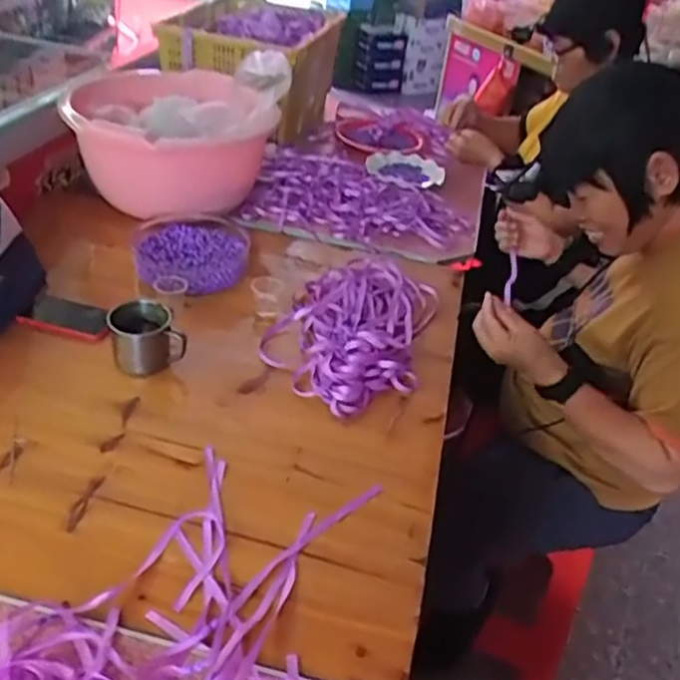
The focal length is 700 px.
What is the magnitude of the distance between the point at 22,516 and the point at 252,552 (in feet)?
0.832

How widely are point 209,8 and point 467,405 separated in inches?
50.88

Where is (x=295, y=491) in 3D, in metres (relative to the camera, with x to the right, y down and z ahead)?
(-0.053, 0.180, 0.829)

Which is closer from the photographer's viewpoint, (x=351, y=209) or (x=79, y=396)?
(x=79, y=396)

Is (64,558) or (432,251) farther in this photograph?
(432,251)

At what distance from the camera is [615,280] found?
102.0 centimetres

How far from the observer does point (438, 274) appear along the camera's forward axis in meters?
1.259

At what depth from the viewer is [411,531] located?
2.607ft

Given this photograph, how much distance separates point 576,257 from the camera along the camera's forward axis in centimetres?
122.7

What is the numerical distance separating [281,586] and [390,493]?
18.4 cm

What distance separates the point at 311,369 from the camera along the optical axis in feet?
3.275

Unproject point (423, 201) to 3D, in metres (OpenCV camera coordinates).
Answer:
(0.180, -0.299, 1.508)

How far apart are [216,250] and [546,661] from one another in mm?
996

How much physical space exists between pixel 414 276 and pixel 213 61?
81.3 cm

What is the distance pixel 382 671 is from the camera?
669mm

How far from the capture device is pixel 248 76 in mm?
1461

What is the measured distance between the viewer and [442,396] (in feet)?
3.188

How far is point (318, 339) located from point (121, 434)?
32.3 cm

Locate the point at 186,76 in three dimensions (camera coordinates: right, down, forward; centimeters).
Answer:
(-33.0, -56.8, 150.4)

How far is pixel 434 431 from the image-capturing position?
0.928 metres

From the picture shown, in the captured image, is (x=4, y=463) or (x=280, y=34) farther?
(x=280, y=34)

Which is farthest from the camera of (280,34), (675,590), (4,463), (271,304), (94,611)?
(280,34)

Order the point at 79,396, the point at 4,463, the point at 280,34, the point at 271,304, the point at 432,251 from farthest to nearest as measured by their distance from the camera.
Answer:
the point at 280,34 → the point at 432,251 → the point at 271,304 → the point at 79,396 → the point at 4,463
